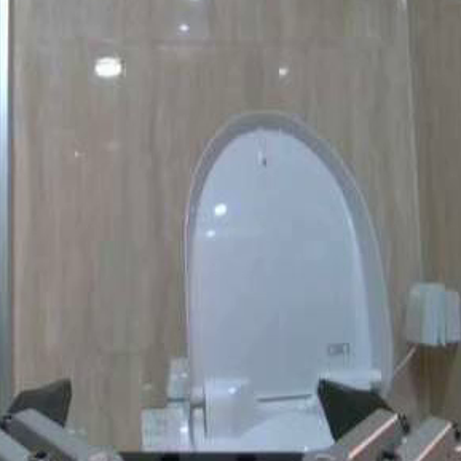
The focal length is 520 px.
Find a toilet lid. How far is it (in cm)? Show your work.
Position in the image: (286, 299)
Opposite edges: (185, 257), (378, 253)
Span in the image = sqrt((378 - 185)^2 + (257 - 253)^2) = 193 px
True span: about 38.3 cm
Distance from the camera = focal length * true span / span in the image = 520 * 38.3 / 193 = 103.2 cm
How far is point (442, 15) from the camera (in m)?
1.264
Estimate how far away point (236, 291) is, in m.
1.024
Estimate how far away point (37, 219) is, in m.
1.277
